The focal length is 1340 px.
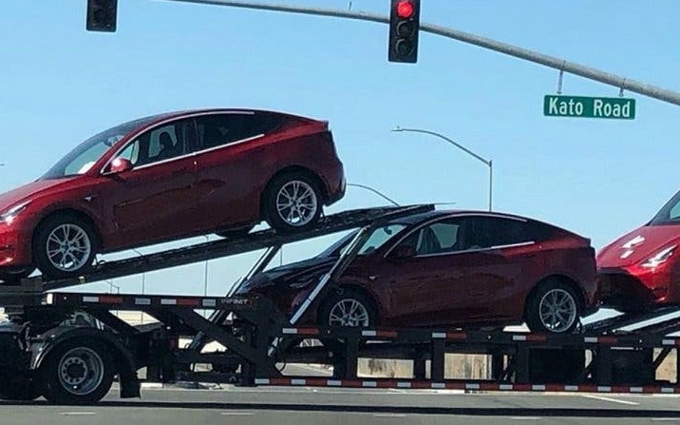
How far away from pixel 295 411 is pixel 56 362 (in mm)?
3313

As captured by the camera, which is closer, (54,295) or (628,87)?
(54,295)

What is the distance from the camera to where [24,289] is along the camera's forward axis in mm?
15226

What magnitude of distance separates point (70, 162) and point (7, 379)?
3002 millimetres

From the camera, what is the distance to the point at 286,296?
16.7 meters

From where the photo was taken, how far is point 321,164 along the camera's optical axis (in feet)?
53.6

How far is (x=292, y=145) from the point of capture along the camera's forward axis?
52.9ft

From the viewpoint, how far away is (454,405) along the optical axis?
2131 centimetres

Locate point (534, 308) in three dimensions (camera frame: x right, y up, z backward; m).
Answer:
(2.48, -1.23, -17.16)

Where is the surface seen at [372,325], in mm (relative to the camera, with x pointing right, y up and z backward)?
(403, -1392, -16517)

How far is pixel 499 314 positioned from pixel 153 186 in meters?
4.73

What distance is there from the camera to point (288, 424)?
14.6 metres

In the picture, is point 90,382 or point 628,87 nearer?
point 90,382

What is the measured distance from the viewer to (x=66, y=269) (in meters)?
15.0

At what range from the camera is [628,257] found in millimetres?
18032

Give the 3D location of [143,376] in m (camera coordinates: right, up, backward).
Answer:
(-2.47, -2.06, -16.87)

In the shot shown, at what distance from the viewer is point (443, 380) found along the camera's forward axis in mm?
17039

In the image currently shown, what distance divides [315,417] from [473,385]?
2295mm

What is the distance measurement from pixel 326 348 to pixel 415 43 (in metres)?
4.29

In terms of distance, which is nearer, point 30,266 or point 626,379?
point 30,266

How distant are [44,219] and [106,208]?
2.38ft
